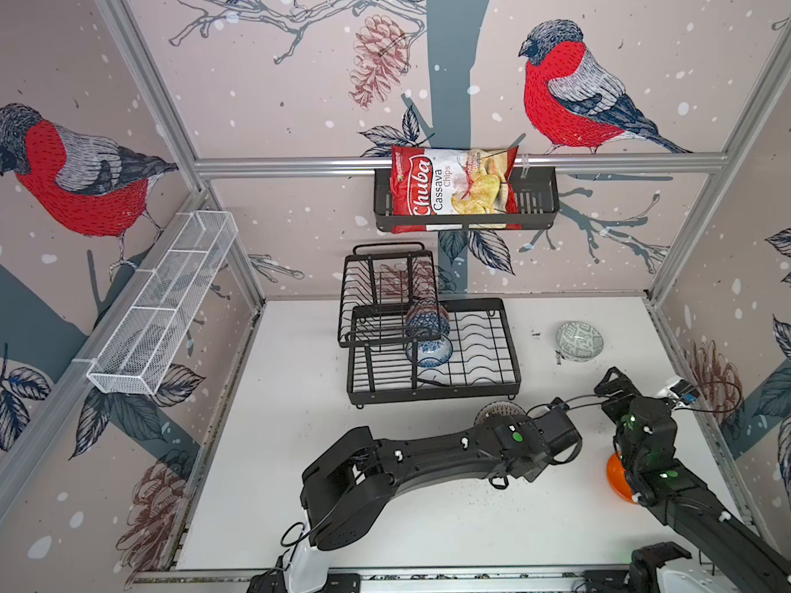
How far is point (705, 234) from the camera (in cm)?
107.0
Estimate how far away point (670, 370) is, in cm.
107.9
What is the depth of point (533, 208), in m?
0.96
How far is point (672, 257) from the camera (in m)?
1.17
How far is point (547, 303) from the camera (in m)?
1.26
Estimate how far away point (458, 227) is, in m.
0.93
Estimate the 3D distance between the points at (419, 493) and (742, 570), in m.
0.55
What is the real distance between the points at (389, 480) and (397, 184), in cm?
67.1
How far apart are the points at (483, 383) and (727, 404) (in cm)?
57.5
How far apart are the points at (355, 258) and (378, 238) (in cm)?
17.6
